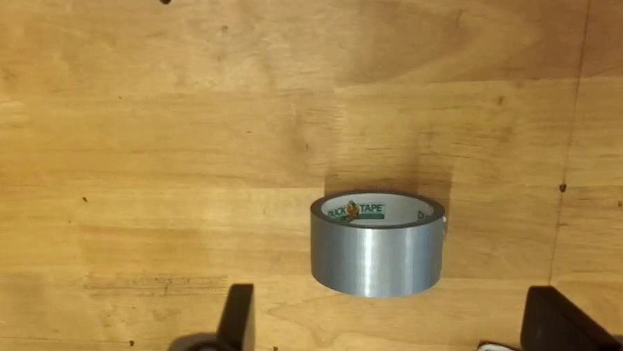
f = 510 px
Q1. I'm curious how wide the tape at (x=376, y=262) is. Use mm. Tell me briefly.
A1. The width of the tape at (x=376, y=262) is 89mm.

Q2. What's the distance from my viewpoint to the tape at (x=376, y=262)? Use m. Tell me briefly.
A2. The tape at (x=376, y=262) lies at roughly 0.326m from the camera.

